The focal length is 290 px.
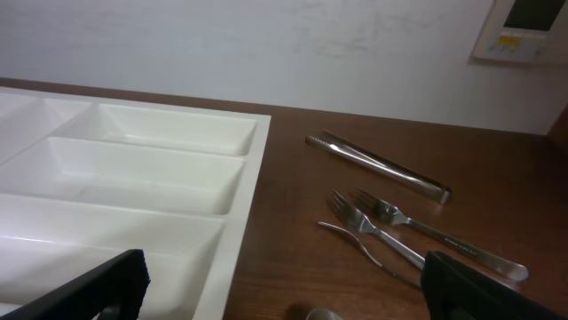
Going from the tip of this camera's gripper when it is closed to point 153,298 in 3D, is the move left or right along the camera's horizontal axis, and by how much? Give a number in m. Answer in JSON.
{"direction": "left", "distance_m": 0.106}

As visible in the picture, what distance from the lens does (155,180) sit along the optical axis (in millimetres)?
358

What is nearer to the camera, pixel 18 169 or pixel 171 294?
pixel 171 294

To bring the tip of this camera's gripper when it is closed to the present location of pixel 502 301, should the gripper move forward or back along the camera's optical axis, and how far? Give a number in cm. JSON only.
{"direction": "back", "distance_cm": 3.3}

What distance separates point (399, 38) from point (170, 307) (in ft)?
1.810

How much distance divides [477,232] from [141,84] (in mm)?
640

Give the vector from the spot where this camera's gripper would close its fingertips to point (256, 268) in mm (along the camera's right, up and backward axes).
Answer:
(-24, -69, -180)

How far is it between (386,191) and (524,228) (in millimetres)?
170

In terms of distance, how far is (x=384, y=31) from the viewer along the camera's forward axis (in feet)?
1.731

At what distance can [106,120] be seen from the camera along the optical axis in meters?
0.431

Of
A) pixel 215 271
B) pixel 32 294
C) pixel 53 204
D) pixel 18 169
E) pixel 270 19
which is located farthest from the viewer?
pixel 270 19

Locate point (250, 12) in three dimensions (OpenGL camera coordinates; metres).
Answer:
(-0.056, 0.266, -0.523)

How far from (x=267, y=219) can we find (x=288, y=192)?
0.057m

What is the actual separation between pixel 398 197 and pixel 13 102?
579mm

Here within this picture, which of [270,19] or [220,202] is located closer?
[220,202]

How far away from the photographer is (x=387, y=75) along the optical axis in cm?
57.0

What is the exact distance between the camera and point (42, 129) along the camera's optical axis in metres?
0.417

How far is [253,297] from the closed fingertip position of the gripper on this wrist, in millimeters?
178

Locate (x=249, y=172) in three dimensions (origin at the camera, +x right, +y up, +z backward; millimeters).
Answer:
(-35, -14, -317)

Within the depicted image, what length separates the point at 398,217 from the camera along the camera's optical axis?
0.340 m

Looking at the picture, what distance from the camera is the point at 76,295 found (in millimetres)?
65

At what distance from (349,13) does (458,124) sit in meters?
0.336

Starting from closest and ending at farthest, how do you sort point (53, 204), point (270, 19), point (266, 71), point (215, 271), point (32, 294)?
point (215, 271), point (32, 294), point (53, 204), point (270, 19), point (266, 71)

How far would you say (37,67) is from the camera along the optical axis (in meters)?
0.593

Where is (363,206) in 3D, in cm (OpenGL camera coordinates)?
(10.3, -6.0, -36.1)

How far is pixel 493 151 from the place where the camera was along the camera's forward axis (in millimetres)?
529

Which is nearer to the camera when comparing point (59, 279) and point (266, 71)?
point (59, 279)
